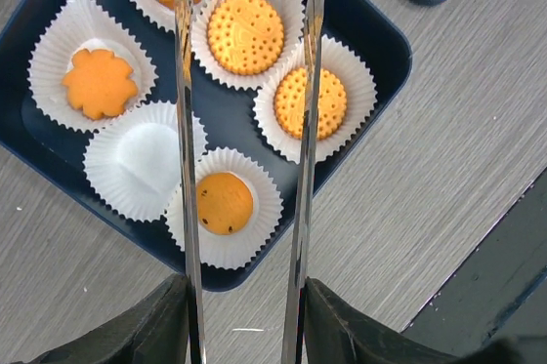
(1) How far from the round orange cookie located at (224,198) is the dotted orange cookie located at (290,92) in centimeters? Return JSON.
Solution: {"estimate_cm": 8.3}
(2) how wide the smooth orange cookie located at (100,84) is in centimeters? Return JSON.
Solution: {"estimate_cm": 3.8}
